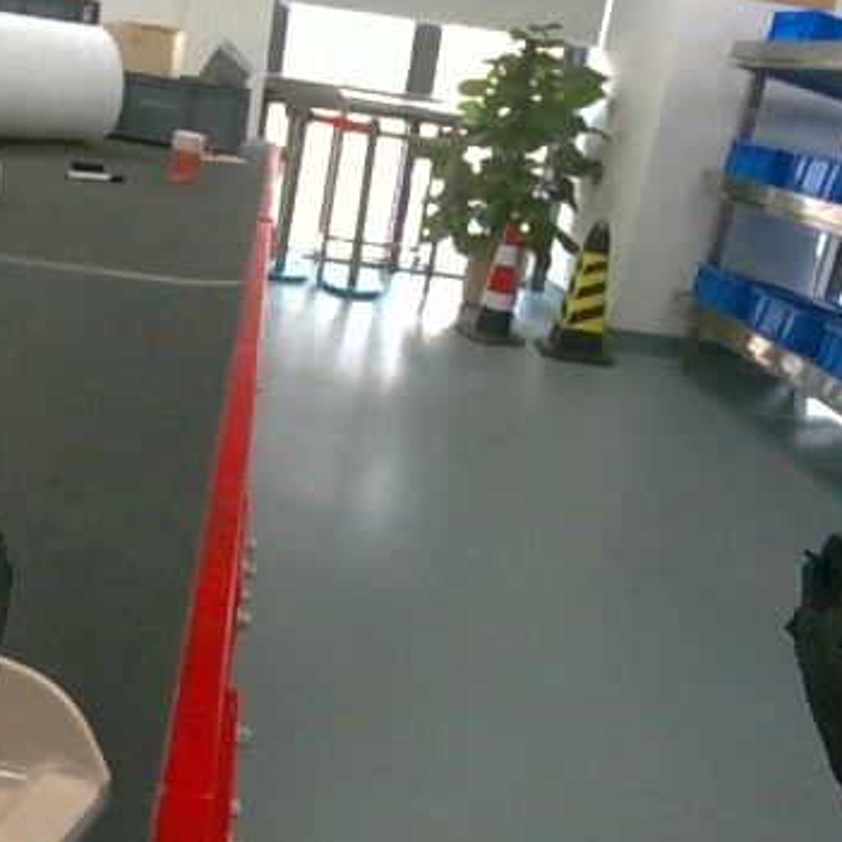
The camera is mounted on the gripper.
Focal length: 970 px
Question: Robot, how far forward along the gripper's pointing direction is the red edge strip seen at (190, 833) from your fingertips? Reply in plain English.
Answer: 125 mm.

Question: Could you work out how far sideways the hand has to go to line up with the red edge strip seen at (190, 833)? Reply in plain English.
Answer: 54 mm left, roughly.

